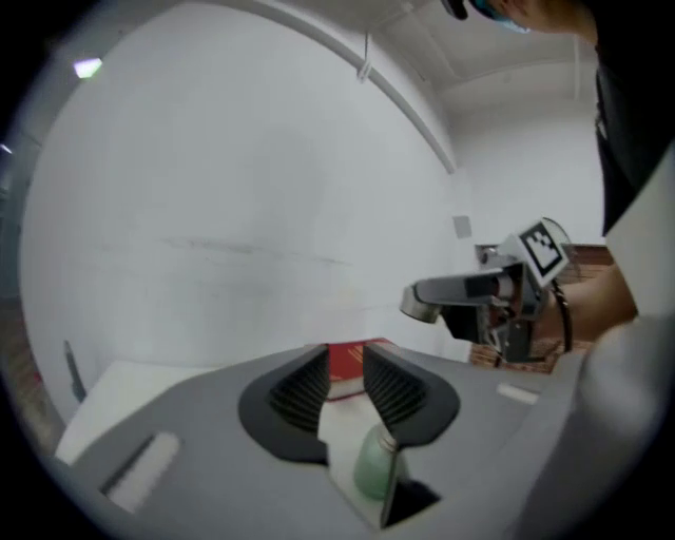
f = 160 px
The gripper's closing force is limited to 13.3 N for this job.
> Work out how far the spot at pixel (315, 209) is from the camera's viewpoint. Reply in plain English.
0.439 metres.
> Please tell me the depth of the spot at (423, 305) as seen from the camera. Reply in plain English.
Roughly 0.158 metres.
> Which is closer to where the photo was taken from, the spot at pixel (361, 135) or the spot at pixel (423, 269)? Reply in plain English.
Closer: the spot at pixel (361, 135)
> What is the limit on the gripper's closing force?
The closing force is limited to 13.3 N.
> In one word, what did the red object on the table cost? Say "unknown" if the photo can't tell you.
Unknown
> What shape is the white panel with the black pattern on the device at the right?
Roughly square
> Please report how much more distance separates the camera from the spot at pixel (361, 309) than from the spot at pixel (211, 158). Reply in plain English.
About 0.291 metres.
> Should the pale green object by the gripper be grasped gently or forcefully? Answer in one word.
Gently
